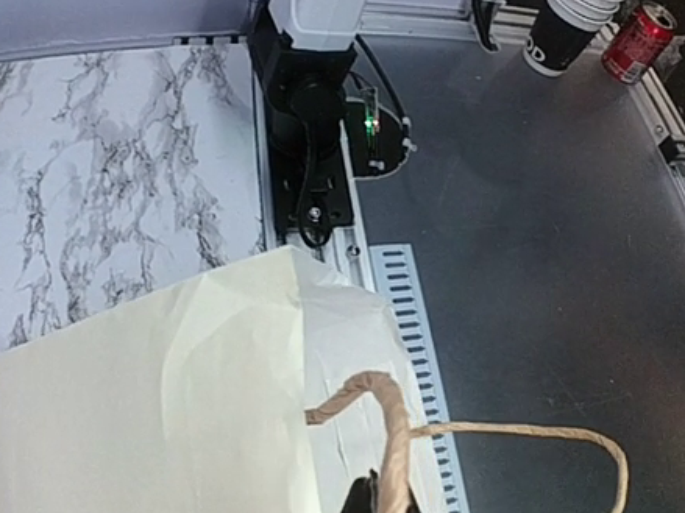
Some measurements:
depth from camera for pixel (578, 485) 0.390 meters
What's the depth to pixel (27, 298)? 0.387 meters
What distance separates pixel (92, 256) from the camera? 0.413 meters
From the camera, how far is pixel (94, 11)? 0.536 meters
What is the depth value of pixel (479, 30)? 0.606 meters
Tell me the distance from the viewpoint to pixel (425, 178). 0.501 meters
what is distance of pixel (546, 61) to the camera 0.585 meters
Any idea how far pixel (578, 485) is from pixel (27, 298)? 0.487 meters
